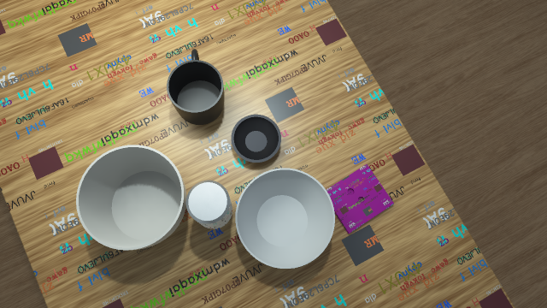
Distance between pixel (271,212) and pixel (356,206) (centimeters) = 15.4
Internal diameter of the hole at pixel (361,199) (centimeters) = 1.2
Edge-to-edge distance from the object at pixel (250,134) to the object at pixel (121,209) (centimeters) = 10.7
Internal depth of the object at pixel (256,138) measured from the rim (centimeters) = 2.1
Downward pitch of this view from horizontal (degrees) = 76
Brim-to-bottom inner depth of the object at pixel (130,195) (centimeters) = 10.9
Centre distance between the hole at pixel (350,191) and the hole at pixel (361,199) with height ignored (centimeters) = 2.4
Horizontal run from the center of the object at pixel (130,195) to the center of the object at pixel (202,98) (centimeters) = 21.2
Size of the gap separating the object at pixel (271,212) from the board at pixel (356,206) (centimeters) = 3.1
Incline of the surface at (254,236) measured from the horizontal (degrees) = 59
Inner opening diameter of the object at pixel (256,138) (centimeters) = 8.1
